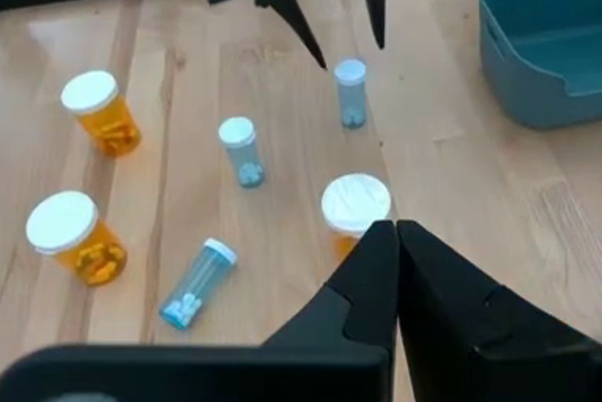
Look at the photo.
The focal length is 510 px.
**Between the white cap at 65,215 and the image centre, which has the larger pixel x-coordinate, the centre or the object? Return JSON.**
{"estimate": "the centre"}

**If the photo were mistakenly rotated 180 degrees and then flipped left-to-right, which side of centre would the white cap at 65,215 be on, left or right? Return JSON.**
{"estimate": "left"}

